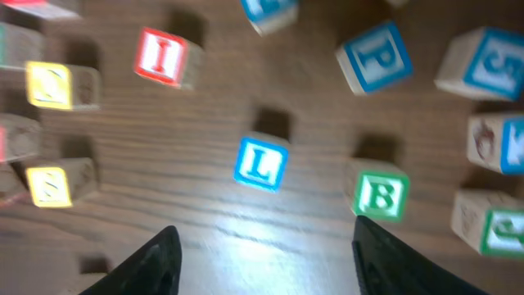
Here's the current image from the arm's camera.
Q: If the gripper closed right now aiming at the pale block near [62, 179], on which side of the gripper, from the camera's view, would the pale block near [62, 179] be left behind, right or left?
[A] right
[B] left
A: B
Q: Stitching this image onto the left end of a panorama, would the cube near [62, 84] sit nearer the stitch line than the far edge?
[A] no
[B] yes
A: A
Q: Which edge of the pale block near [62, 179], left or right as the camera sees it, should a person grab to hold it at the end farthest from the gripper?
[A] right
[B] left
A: B
